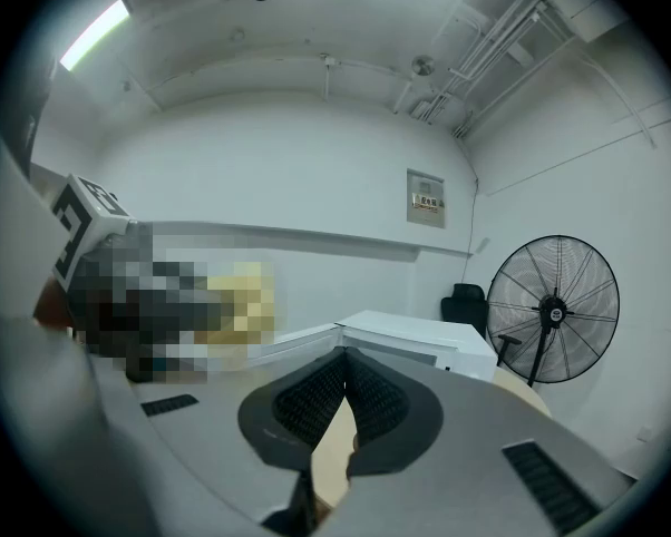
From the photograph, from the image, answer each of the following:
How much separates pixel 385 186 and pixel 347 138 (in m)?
0.59

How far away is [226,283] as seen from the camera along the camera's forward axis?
0.13m

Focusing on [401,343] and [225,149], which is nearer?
[401,343]

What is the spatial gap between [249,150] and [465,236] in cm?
228.9

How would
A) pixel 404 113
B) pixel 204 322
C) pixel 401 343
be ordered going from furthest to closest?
pixel 404 113, pixel 401 343, pixel 204 322

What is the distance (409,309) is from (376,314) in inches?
41.30

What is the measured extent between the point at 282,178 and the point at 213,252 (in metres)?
0.88

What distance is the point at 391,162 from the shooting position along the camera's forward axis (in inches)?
54.48

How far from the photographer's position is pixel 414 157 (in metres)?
1.41

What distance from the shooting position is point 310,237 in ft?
4.64

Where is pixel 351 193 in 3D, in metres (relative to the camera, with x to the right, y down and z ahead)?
(0.133, -0.638, 1.341)

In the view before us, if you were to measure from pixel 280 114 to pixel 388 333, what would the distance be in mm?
1992

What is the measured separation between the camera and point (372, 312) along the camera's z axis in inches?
27.73

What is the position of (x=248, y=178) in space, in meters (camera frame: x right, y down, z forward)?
(-0.749, -0.753, 1.238)

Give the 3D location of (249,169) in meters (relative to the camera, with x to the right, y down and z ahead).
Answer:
(-0.752, -0.840, 1.236)

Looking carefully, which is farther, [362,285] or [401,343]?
[362,285]

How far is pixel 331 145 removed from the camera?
4.308ft

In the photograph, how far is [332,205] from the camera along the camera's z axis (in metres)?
1.32

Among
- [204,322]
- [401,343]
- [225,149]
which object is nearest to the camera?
[204,322]

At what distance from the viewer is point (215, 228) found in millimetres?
1300

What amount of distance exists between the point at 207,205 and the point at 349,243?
1.29m

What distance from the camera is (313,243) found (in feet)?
4.66
